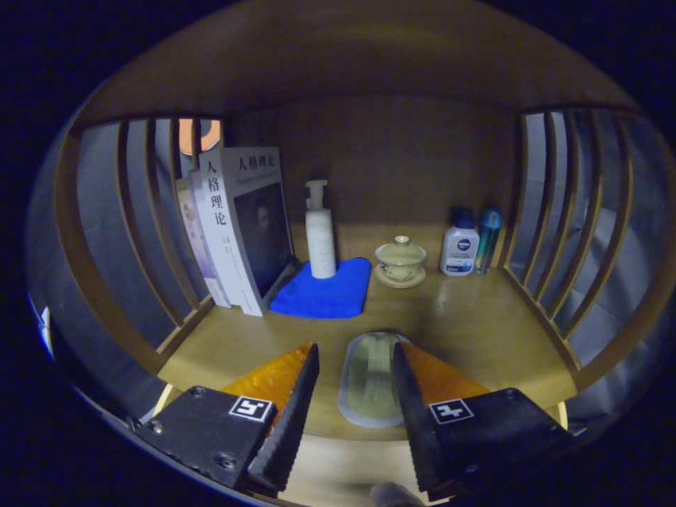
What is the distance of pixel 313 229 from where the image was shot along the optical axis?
1.153 ft

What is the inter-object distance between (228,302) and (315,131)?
338mm

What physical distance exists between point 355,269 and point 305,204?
0.511 feet

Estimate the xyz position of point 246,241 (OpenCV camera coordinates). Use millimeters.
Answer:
(-122, -18, 286)

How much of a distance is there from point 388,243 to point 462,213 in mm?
141

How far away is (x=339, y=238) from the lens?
15.88 inches

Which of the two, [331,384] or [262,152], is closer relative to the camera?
[331,384]

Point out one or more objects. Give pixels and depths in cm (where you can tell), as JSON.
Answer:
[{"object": "countertop", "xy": [470, 324], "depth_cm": 24.9}, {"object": "pump bottle", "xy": [320, 232], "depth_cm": 35.4}, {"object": "pale flat packet", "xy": [372, 380]}]

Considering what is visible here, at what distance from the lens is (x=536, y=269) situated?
0.260 meters

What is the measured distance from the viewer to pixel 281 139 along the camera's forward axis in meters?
0.323

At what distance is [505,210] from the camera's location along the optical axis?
1.020 feet

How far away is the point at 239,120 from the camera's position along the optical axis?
1.024ft

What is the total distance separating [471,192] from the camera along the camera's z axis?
31.2cm

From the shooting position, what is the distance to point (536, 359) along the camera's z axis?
158mm

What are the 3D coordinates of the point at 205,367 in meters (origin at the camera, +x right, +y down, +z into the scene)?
(-0.170, 0.159, 0.209)

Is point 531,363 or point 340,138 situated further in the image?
point 340,138

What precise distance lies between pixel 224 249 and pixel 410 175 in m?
0.295
